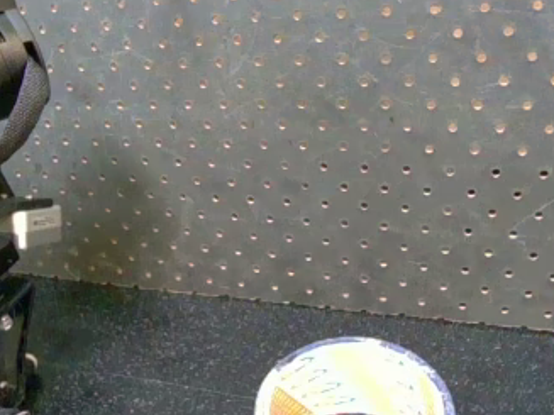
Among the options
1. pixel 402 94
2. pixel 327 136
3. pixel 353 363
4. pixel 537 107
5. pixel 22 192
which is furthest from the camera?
pixel 22 192

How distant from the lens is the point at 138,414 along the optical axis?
0.319m

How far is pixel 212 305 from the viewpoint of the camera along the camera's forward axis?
16.21 inches

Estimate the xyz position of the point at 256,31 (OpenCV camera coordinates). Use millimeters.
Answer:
(-12, -105, 343)

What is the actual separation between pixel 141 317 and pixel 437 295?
0.212 metres

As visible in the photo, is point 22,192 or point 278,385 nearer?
point 278,385

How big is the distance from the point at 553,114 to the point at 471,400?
164mm

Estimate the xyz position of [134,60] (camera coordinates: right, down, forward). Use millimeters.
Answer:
(-93, -96, 376)

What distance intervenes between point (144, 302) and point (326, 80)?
0.710 ft

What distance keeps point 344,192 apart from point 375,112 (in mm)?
55

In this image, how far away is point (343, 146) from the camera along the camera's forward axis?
1.146ft

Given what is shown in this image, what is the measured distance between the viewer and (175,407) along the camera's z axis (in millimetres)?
321

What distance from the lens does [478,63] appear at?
307mm

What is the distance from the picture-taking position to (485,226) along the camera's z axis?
33.6 centimetres

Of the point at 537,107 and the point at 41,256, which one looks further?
the point at 41,256

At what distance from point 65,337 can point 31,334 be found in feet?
0.094

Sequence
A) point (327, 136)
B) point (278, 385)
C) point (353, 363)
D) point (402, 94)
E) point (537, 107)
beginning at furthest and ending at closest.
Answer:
point (327, 136)
point (402, 94)
point (537, 107)
point (353, 363)
point (278, 385)

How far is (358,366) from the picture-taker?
28.1 cm

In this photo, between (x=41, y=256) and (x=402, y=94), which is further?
(x=41, y=256)

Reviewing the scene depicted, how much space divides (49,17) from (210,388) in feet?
0.879

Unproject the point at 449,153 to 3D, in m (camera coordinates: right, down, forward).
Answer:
(0.102, -0.032, 0.329)

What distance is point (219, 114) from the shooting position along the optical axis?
0.369m

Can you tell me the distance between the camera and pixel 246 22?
343mm
